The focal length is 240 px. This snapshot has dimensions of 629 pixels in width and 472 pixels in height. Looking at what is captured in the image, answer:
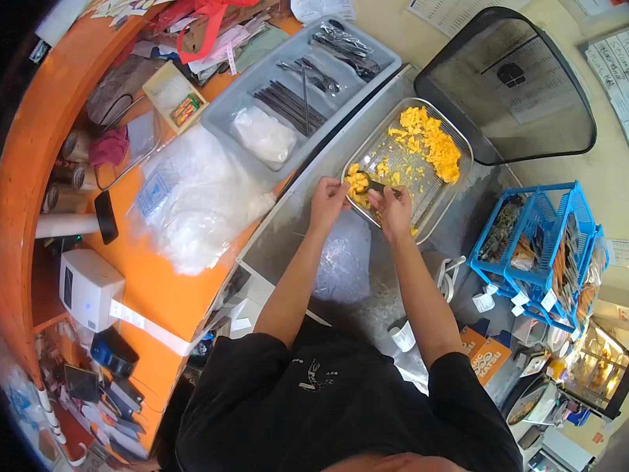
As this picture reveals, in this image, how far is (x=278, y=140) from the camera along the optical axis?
579 millimetres

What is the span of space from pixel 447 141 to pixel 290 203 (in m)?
0.471

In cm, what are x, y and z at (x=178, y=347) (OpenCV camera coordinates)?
(-42.5, 33.1, 59.4)

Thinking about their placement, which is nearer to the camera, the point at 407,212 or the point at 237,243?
the point at 407,212

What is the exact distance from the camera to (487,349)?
574 millimetres

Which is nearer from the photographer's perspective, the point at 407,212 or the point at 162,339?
the point at 407,212

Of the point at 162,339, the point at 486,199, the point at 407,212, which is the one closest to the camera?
the point at 407,212

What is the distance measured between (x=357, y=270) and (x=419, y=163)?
1.128 ft

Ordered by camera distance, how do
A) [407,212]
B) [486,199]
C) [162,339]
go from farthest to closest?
[486,199]
[162,339]
[407,212]

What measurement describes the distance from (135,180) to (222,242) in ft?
1.146

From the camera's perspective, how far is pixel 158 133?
1.862 ft

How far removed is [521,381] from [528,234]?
0.882 metres

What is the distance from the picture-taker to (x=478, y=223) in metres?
0.646

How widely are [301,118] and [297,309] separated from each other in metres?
0.460

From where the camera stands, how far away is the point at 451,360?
31.4cm

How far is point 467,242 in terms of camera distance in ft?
2.102

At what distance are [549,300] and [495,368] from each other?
12.50 inches

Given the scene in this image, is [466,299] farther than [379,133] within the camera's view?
Yes

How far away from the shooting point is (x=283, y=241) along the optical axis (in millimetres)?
604

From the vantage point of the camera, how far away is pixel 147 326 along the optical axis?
0.570 m

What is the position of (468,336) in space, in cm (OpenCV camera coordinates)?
(42.7, 28.8, 54.0)

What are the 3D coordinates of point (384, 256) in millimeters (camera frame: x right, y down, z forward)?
(196, 57, 661)

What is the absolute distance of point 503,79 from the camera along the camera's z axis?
395 mm
